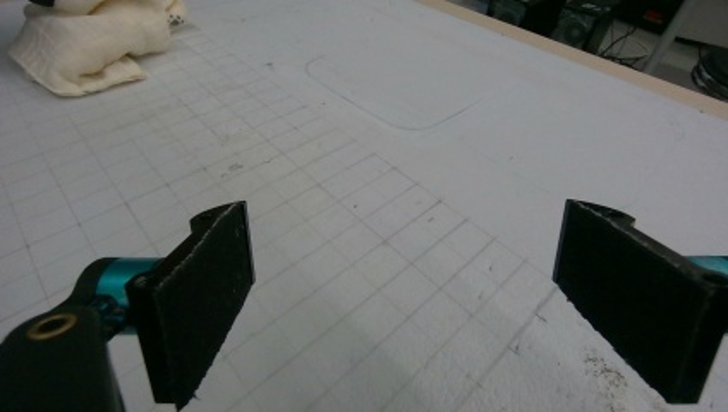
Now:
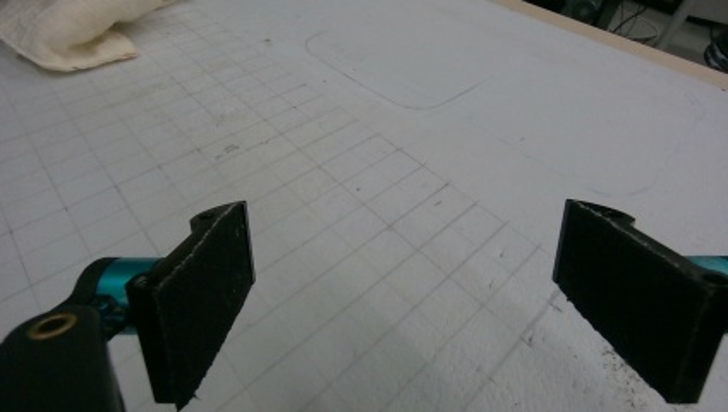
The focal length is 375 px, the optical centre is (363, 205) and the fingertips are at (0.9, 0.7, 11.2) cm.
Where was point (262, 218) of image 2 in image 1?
[264, 233]
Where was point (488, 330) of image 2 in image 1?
[477, 339]
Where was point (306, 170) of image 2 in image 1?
[306, 188]
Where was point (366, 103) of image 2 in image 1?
[363, 124]
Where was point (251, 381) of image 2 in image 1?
[254, 387]
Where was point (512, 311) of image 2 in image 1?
[500, 321]
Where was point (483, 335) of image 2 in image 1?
[472, 344]
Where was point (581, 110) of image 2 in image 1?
[568, 131]
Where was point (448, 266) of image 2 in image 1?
[440, 279]
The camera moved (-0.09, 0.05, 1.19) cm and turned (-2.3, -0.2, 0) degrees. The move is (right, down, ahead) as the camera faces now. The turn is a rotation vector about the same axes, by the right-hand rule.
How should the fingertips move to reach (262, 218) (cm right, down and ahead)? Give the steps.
Same point in image 1: (264, 233)
Lens distortion: small
Corrected for the turn = (264, 233) rotated by (2.3, 0.2, 0) degrees = (266, 218)
Disparity in x = 266 - 262 = 4 px, too small to triangulate
Estimated depth: about 19.0 cm
Right of the camera = (x - centre x) * depth / focal length = (262 - 363) * 19.0 / 375 = -5.1 cm
Down from the camera = (y - centre y) * depth / focal length = (218 - 205) * 19.0 / 375 = 0.7 cm
Offset = (right, down, depth) - fingertips = (-5.1, 0.7, 19.0) - (0.9, 0.7, 11.2) = (-6.0, 0.0, 7.8) cm
Between the fingers? no
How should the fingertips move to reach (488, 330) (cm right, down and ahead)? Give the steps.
Same point in image 1: (477, 339)
Lens distortion: small
Corrected for the turn = (477, 339) rotated by (2.3, 0.2, 0) degrees = (477, 322)
Disparity in x = 477 - 488 = -11 px
Pixels from centre = 477 - 363 = 114 px
Depth = (focal length * move right - pixels from centre * move ahead) / disparity = (375 * (-0.09) - 114 * 1.19) / (-11) = (-33.75 - 135.66) / (-11) = -169.41 / (-11) = 15.4 cm
Right of the camera = (x - centre x) * depth / focal length = (488 - 363) * 15.4 / 375 = 5.1 cm
Down from the camera = (y - centre y) * depth / focal length = (330 - 205) * 15.4 / 375 = 5.1 cm
Offset = (right, down, depth) - fingertips = (5.1, 5.1, 15.4) - (0.9, 0.7, 11.2) = (4.2, 4.4, 4.2) cm
Between the fingers? no
